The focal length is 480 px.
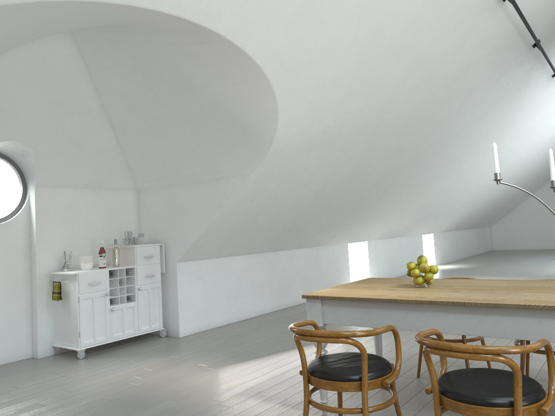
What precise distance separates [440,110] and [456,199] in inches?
215

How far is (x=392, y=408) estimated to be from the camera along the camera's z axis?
323cm

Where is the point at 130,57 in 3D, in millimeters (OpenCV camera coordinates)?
(-1313, -1218, 4286)

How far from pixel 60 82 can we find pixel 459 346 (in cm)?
425

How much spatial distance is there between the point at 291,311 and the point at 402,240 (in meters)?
5.22

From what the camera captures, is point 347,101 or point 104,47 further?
point 347,101

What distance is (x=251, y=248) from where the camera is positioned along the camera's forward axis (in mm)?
6906

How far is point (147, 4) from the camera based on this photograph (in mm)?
2908

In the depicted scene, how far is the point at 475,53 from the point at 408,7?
6.35ft

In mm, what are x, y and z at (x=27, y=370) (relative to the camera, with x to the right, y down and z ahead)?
(-2471, 1746, 4747)

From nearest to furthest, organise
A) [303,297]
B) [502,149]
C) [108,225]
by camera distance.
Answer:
1. [303,297]
2. [108,225]
3. [502,149]

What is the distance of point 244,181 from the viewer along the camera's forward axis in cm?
531

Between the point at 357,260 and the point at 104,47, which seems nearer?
the point at 104,47

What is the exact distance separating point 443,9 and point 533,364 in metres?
3.36

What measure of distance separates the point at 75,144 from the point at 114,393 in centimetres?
272

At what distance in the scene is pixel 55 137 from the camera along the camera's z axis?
5.04m

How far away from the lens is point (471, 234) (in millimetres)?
16419

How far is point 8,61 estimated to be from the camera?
13.8 ft

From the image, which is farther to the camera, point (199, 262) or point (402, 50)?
point (199, 262)

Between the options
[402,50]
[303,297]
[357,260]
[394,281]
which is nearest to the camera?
[303,297]

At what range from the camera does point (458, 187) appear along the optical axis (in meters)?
10.8

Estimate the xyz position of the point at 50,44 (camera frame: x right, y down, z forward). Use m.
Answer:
(-2.04, -1.34, 4.31)

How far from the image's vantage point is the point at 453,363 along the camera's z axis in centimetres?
417
